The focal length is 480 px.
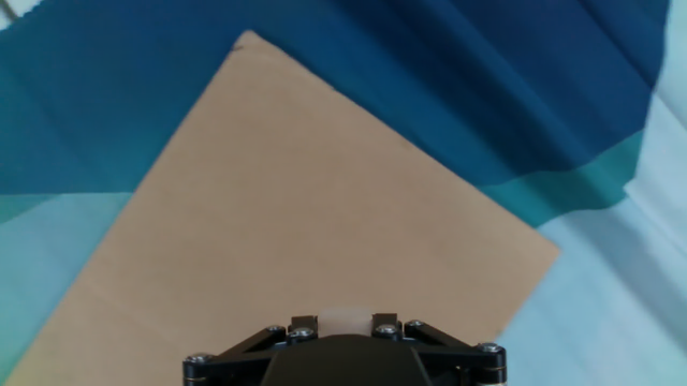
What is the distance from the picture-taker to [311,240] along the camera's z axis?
0.370 m

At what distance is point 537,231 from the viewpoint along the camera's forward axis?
381 millimetres

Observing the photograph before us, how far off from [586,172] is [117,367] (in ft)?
1.235

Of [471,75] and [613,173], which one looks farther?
[613,173]

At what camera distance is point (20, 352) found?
367mm

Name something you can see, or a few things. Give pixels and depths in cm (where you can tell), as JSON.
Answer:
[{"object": "cardboard", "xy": [290, 204], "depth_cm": 36.9}, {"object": "block", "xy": [344, 320]}]

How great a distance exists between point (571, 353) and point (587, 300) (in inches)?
1.72

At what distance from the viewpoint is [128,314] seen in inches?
14.45

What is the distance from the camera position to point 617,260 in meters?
0.384

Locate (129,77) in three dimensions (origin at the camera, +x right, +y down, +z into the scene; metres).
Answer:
(-0.164, -0.092, 0.366)

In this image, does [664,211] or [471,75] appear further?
[664,211]

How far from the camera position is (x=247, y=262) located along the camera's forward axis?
1.210ft

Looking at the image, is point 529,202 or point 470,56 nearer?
point 470,56

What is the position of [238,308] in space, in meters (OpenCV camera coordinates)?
(-0.083, 0.083, 0.370)

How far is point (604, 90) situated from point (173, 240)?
354mm

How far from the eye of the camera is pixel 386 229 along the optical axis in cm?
37.2

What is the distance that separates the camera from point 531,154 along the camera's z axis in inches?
14.49

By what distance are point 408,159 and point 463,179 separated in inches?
1.83
